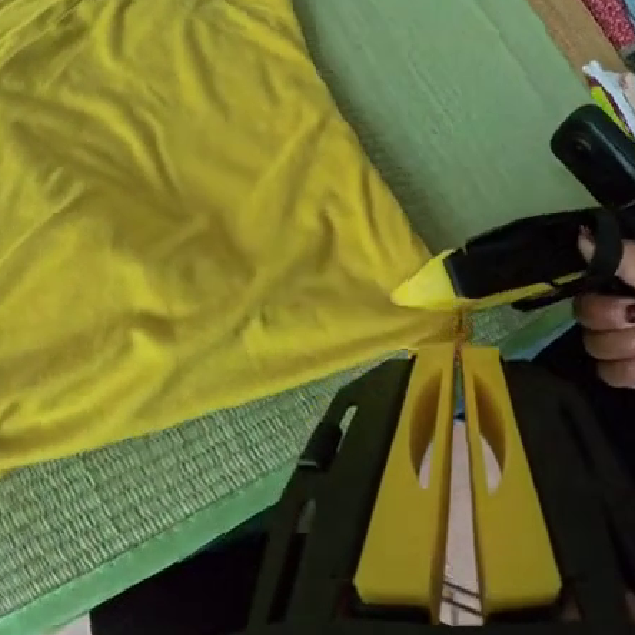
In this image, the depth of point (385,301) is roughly 281 millimetres.
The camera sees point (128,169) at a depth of 252 millimetres.
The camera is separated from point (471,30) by 512 millimetres.
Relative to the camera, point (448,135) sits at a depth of 408 millimetres.
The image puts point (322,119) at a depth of 315 millimetres.
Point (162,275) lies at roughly 241 millimetres from the camera.
